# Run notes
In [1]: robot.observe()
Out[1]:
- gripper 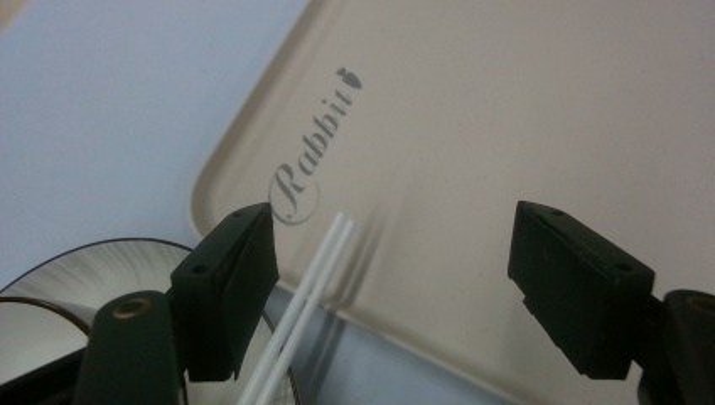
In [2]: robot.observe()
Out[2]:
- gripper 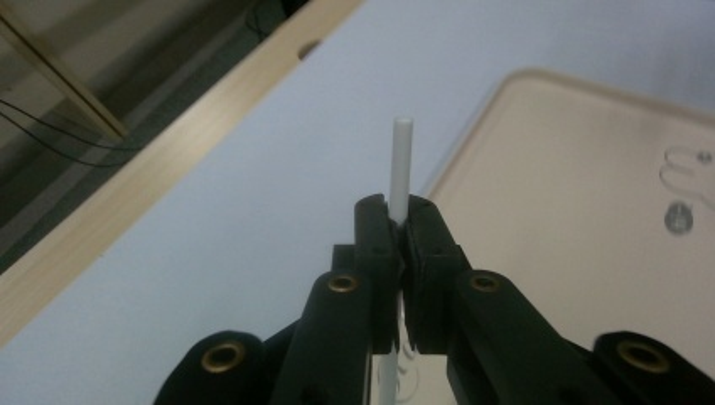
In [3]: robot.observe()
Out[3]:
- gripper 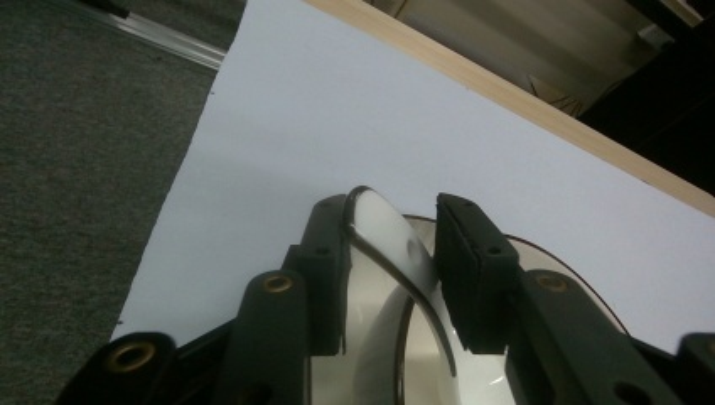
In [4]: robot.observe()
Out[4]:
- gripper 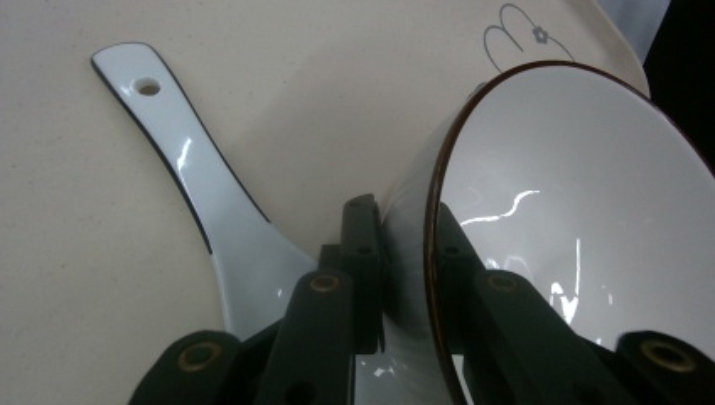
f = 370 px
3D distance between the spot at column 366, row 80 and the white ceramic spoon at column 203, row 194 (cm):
7.9
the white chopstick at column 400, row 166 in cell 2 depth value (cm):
9.6
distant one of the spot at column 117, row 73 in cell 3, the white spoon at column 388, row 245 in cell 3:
spot at column 117, row 73 in cell 3
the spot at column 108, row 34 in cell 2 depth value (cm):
124.1
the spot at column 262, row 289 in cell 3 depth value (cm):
6.8
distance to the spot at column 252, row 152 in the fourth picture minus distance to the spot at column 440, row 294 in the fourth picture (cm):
5.2
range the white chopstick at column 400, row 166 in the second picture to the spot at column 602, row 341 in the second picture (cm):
5.7
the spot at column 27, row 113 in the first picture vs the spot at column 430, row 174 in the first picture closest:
spot at column 430, row 174 in the first picture
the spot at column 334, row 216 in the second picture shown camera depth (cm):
33.2
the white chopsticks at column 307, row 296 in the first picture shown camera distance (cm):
17.8
